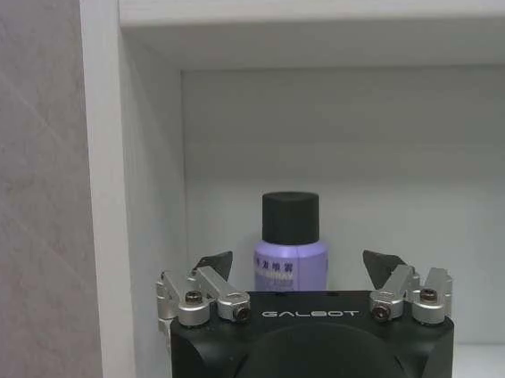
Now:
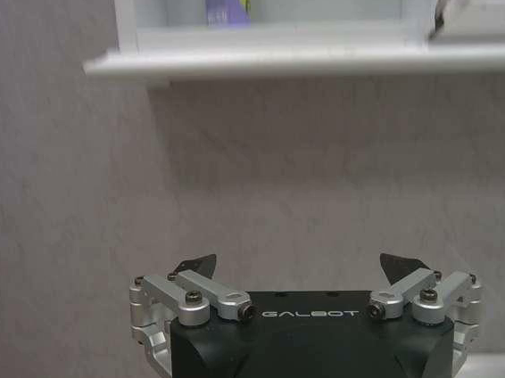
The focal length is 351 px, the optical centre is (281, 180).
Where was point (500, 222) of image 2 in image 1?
out of view
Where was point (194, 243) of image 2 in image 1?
out of view
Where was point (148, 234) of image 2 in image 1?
out of view
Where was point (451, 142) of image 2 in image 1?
out of view
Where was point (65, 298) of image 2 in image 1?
out of view
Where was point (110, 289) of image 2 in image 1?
out of view
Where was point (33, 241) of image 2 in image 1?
out of view
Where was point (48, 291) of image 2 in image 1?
out of view
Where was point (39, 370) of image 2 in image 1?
out of view
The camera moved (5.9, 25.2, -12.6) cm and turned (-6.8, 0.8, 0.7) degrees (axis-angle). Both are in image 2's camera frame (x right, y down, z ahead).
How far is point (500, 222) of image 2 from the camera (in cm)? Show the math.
Match in image 1: out of view, so can't triangulate
Estimated depth ~ 49.8 cm
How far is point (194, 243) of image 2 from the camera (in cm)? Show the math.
Match in image 1: out of view, so can't triangulate
Estimated depth ~ 51.6 cm
